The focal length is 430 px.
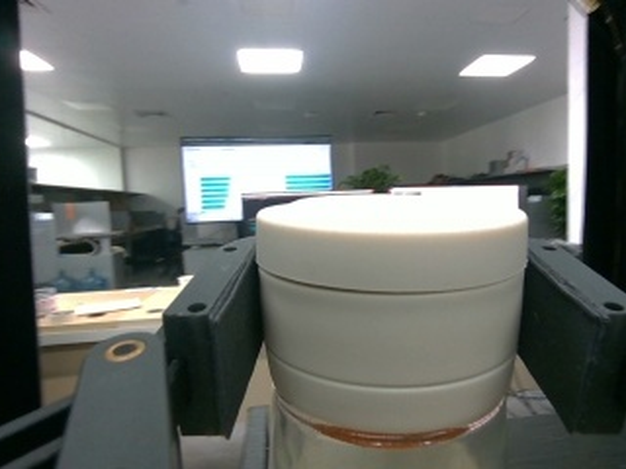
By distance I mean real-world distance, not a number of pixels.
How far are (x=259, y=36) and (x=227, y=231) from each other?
6.306 feet

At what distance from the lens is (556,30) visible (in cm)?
307.5

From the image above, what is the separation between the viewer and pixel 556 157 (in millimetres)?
4539

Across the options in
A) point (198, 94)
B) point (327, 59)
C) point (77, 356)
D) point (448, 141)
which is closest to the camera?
point (77, 356)

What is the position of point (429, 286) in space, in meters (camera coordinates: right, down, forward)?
(0.019, 0.008, 0.067)

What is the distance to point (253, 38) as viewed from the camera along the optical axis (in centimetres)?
334.4

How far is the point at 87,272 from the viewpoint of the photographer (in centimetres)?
403.6

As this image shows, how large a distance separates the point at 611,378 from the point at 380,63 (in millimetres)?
4059

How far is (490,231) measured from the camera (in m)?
0.069

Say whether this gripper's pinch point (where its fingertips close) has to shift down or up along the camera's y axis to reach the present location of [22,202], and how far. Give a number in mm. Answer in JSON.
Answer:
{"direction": "up", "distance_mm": 90}

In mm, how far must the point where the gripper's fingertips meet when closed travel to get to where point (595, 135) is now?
1251

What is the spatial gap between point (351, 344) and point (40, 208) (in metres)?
4.964

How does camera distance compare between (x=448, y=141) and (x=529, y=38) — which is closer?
(x=529, y=38)

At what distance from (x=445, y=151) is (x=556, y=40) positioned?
9.871ft

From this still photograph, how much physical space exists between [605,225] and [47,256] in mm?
4210

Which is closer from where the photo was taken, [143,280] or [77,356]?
[77,356]

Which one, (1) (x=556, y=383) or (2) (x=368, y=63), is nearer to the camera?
(1) (x=556, y=383)

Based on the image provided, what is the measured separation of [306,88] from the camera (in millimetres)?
4394

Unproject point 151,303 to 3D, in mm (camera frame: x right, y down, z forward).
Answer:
(-572, 249, 1575)

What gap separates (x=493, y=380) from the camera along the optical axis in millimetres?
77

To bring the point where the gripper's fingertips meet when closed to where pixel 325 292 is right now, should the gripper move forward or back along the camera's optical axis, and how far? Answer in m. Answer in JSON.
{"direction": "back", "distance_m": 0.041}

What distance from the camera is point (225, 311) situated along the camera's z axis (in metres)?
0.073

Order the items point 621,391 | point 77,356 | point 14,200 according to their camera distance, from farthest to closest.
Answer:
point 77,356
point 14,200
point 621,391

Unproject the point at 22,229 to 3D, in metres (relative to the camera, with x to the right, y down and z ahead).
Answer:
(-0.736, -0.012, 1.147)

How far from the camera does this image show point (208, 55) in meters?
3.652

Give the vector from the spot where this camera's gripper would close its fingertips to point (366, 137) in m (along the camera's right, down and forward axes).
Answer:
(0.752, -1.375, 5.851)

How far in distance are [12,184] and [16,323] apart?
0.348 meters
